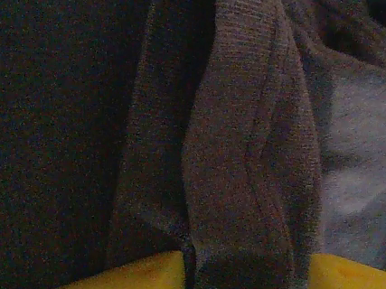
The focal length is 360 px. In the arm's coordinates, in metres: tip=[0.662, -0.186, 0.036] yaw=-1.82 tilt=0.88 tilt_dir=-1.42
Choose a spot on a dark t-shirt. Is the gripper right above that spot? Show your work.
Dark t-shirt: at (252, 147)
Where the gripper would land: (245, 269)
Offset right in the picture: about 0.001 m
Offset up in the picture: about 0.033 m
Picture right, in the arm's axes = (cos(yaw), sin(yaw)) = (cos(-1.82), sin(-1.82)) = (-0.247, -0.969)
Picture up, in the arm's axes = (-sin(yaw), cos(yaw)) = (0.969, -0.247)
Move = offset right * picture right + offset up * picture up = 0.001 * (-0.247, -0.969) + 0.033 * (0.969, -0.247) = (0.032, -0.009) m
Target = tip + move = (0.662, -0.186) + (0.032, -0.009) = (0.694, -0.195) m
Distance to move = sqrt(0.032^2 + (-0.009)^2) = 0.033 m
Lined up (within 0.02 m)? 0.033 >= 0.02, so no
